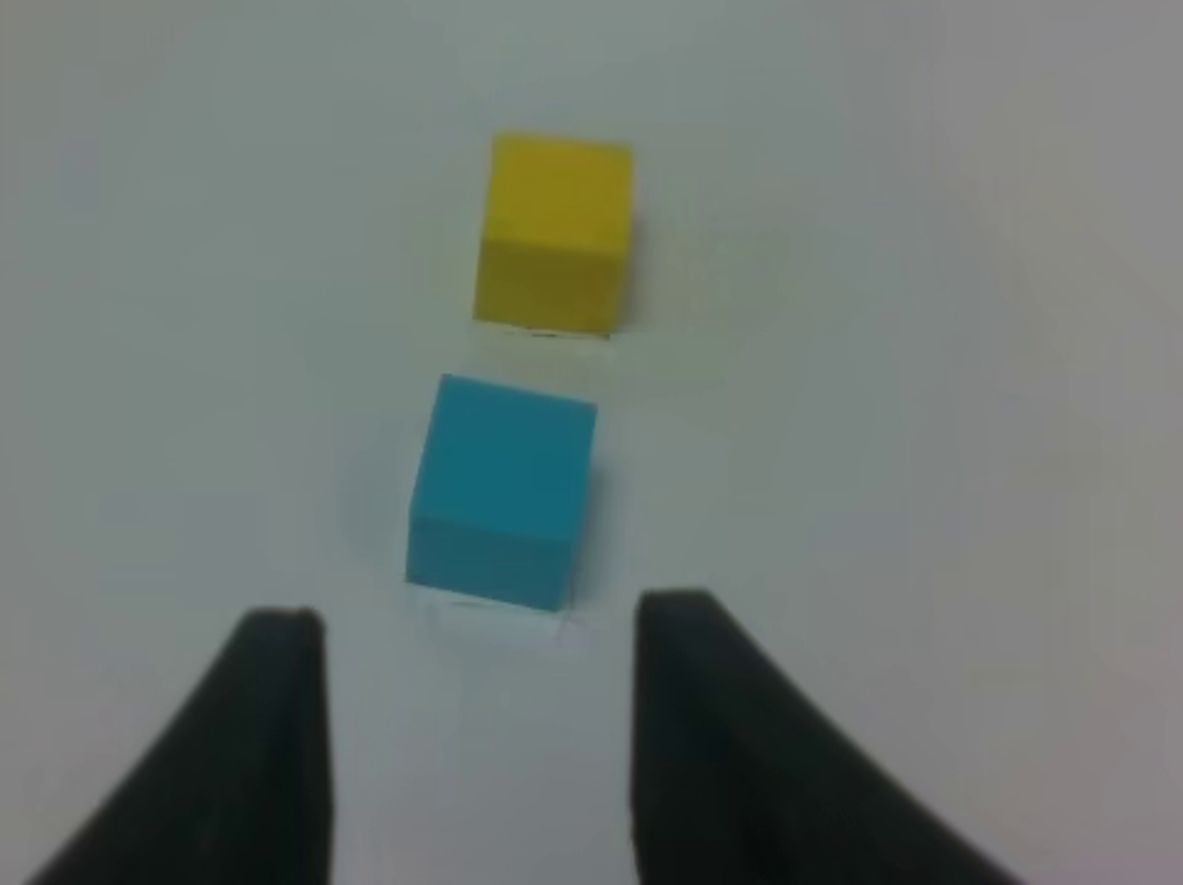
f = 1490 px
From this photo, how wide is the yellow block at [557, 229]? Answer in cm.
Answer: 4.1 cm
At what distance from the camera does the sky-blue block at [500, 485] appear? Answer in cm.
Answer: 36.6 cm
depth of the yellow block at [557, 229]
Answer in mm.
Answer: 413 mm
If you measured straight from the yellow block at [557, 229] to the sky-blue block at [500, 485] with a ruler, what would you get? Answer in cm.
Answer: 8.2 cm
